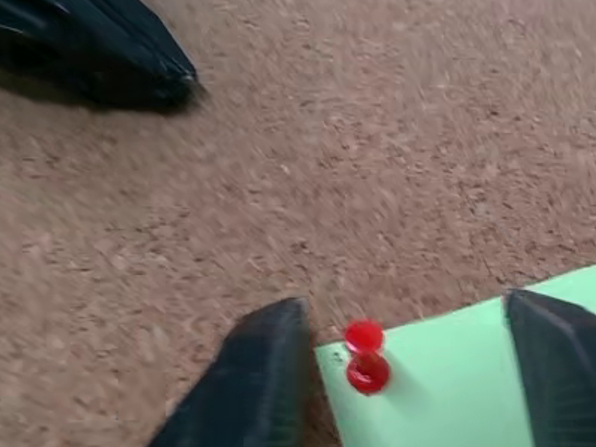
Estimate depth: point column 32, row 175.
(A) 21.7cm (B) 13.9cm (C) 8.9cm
(B)
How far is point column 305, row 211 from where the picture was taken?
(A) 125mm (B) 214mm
(A)
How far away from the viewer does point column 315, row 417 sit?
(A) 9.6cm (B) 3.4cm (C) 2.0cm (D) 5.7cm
(A)
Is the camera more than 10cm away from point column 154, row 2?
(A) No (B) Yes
(B)
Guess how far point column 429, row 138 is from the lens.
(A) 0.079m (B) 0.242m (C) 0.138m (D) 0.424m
(C)
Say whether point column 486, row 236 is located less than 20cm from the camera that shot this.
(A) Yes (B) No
(A)
